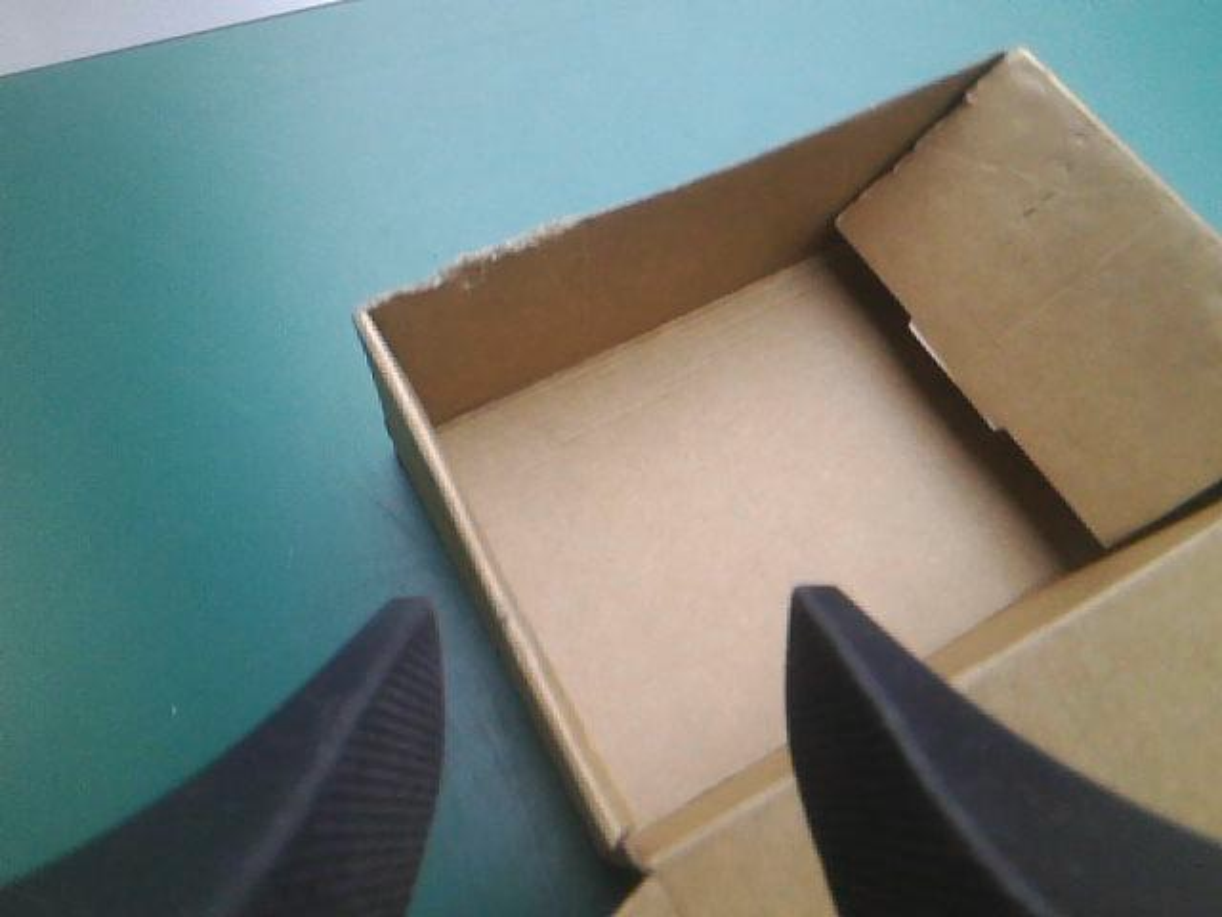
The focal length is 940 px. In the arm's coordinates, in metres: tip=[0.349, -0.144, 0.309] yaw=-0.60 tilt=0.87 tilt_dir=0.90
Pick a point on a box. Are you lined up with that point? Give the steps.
Box: at (736, 386)
Going straight down, the gripper lands at: (560, 840)
Error right in the picture: about 0.078 m
Error up in the picture: about 0.180 m
Picture right, in the arm's axes = (cos(yaw), sin(yaw)) = (cos(-0.60), sin(-0.60)) = (0.825, -0.565)
Picture up, in the arm's axes = (-sin(yaw), cos(yaw)) = (0.565, 0.825)
Move = error right * picture right + error up * picture up = 0.078 * (0.825, -0.565) + 0.180 * (0.565, 0.825) = (0.166, 0.104) m
New position = tip + move = (0.349, -0.144) + (0.166, 0.104) = (0.515, -0.040) m
Distance to move = sqrt(0.166^2 + 0.104^2) = 0.196 m
Lined up (within 0.02 m)? 0.196 >= 0.02, so no
